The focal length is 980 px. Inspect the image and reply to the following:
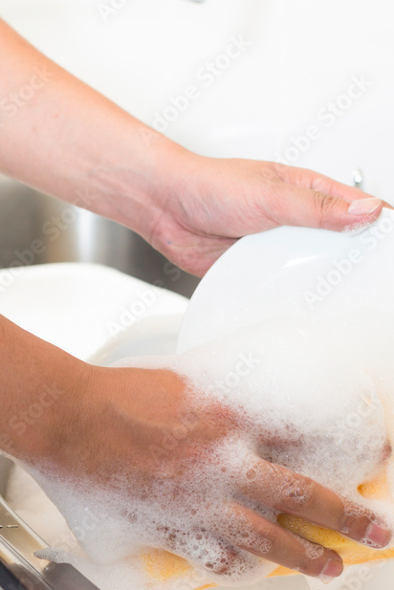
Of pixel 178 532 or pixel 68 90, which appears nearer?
pixel 178 532

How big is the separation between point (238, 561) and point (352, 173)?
62cm

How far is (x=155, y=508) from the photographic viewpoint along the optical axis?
1.90 ft

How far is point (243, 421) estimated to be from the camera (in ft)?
1.99

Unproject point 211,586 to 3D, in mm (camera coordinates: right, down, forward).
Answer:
(10, 194, 654)

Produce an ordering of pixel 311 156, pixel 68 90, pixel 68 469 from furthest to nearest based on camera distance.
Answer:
pixel 311 156
pixel 68 90
pixel 68 469

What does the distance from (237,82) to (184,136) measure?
13 cm

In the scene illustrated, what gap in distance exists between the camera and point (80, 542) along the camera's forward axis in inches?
23.9

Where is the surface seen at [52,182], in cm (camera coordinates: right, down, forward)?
(-13, -10, 89)

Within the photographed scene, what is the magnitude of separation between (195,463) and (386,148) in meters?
0.59

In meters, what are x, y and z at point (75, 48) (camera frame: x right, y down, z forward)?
(-0.19, -0.38, 1.52)

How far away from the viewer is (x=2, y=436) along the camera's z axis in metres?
0.56

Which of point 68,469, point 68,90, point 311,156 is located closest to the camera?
point 68,469

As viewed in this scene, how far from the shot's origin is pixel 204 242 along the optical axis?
879mm

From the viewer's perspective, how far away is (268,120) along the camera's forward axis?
4.08ft

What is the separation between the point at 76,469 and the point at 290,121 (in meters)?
0.73

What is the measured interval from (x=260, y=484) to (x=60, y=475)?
118 millimetres

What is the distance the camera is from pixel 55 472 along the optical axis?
22.9 inches

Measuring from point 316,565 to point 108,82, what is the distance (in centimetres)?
105

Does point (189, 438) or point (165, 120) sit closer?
point (189, 438)

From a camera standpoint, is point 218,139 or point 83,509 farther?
point 218,139

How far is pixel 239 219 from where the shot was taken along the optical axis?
80 cm

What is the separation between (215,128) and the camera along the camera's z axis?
4.32 ft
